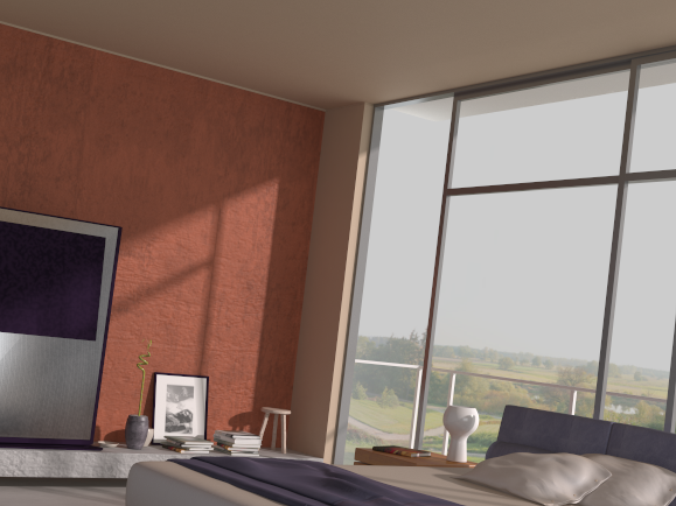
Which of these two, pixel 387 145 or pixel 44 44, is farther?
pixel 387 145

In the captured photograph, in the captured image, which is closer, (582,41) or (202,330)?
(582,41)

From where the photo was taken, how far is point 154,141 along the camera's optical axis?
804 cm

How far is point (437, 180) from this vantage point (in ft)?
83.2

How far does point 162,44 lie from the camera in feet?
24.6

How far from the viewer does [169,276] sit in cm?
811

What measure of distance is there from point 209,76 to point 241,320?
1944 millimetres

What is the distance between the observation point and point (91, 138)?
7.77 m

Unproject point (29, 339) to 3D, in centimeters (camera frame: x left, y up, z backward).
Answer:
(206, -59, -705)

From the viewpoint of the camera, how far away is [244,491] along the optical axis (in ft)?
14.0

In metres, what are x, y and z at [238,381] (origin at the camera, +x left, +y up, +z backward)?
(0.80, -1.05, -8.43)

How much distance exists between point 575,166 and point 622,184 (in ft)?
63.6

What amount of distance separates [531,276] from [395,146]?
4.63m

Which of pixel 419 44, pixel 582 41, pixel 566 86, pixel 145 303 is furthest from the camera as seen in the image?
pixel 145 303

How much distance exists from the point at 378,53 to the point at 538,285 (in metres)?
18.6

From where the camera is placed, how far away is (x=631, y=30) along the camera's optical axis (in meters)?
5.85

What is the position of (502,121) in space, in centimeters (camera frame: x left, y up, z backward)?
(-403, 321, -2534)

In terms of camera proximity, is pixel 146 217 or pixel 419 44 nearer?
pixel 419 44

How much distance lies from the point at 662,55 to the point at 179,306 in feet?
13.4

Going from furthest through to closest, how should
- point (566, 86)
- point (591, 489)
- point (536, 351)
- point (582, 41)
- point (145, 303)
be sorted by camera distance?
1. point (536, 351)
2. point (145, 303)
3. point (566, 86)
4. point (582, 41)
5. point (591, 489)

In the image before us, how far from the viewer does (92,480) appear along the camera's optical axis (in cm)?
760

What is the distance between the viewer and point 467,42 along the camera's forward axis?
6480 mm

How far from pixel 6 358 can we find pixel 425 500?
144 inches
